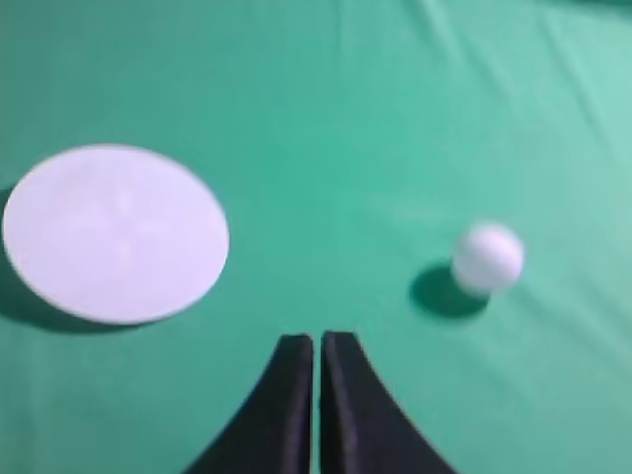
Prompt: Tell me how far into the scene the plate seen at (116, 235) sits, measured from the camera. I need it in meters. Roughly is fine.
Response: about 0.36 meters

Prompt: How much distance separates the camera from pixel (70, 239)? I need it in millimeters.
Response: about 347 millimeters

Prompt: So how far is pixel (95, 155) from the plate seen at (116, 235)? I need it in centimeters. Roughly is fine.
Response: about 6 centimeters

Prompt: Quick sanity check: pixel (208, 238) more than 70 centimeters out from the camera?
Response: no

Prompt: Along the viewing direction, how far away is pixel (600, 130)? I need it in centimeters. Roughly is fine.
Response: about 55 centimeters

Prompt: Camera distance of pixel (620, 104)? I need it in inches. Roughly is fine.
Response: about 23 inches

